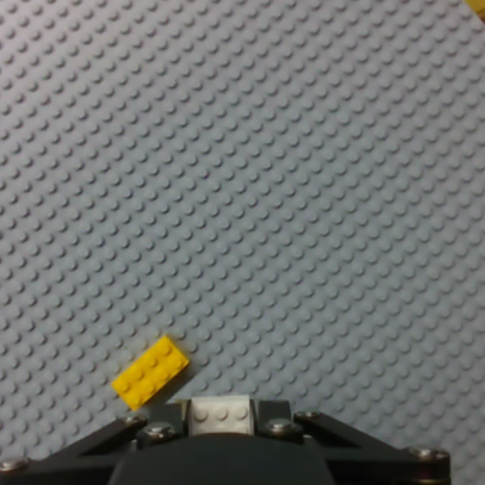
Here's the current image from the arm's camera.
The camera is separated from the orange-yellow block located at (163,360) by twenty-eight centimetres.
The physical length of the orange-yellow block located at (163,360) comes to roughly three centimetres.
